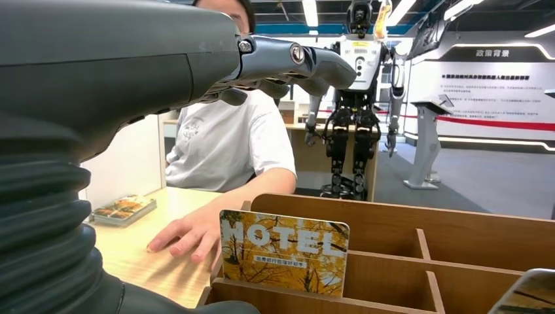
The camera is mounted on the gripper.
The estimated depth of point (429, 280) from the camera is 0.130 m.
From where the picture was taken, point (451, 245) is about 0.157 m away.
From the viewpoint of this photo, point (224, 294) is 0.132 m away.
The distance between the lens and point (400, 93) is 2.092 m.
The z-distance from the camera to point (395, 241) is 0.163 m.
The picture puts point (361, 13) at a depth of 2.114 m.
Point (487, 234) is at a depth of 0.152 m.
